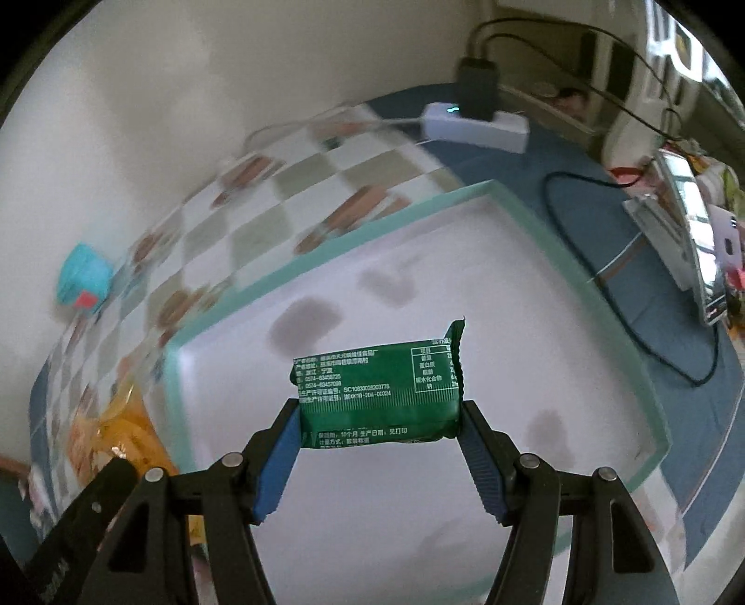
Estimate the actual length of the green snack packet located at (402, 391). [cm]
6.6
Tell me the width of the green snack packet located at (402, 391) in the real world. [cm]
3.8
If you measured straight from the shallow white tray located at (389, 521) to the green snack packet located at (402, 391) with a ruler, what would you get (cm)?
9.5
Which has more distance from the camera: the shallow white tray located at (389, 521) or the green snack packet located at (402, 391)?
shallow white tray
